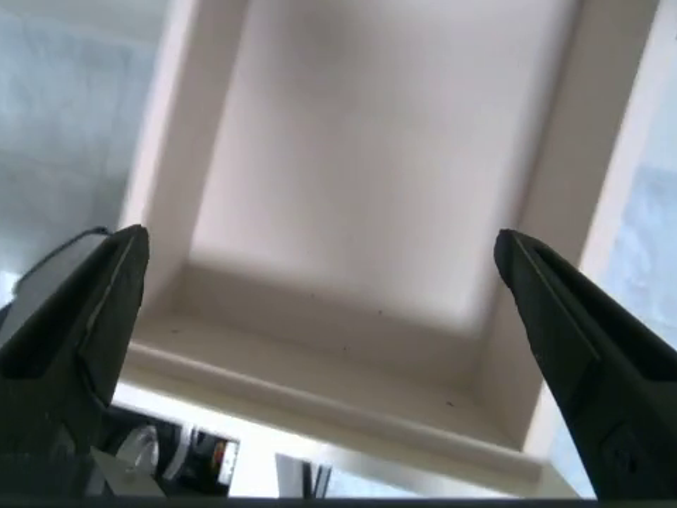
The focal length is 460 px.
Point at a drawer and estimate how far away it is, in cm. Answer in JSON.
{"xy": [373, 129], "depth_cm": 47.9}
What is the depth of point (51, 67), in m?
0.85
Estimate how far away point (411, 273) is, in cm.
47.0
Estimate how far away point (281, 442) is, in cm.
30.6
